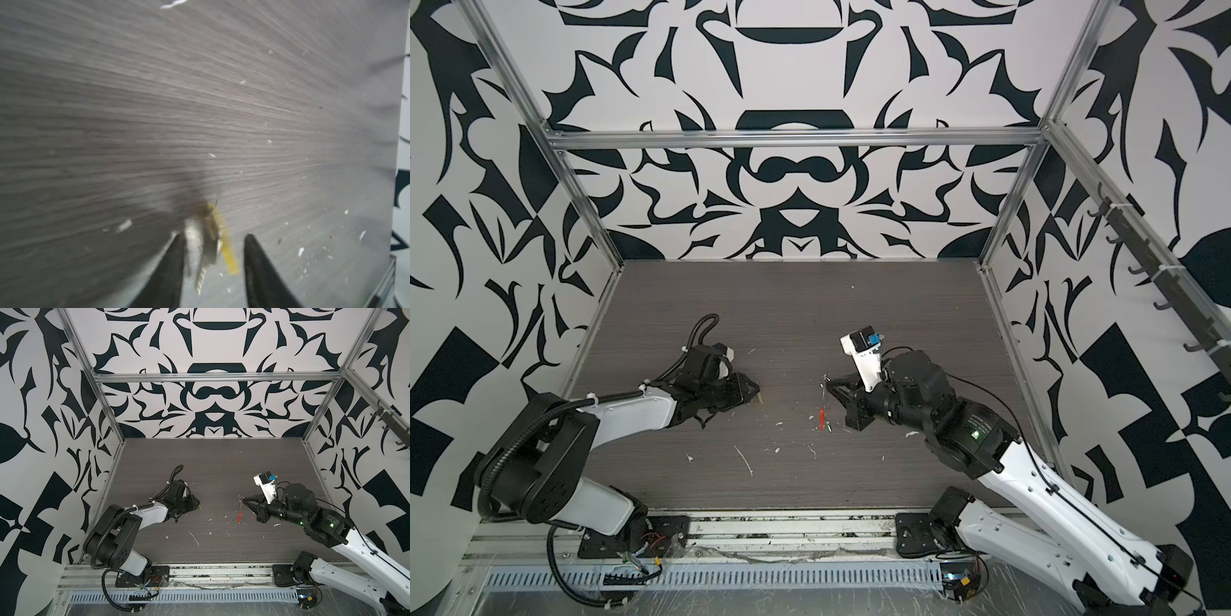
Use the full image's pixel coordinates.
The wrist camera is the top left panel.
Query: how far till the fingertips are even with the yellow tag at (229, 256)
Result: About 1.9 cm.
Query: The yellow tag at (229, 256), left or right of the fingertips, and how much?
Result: Right 1.3 cm.
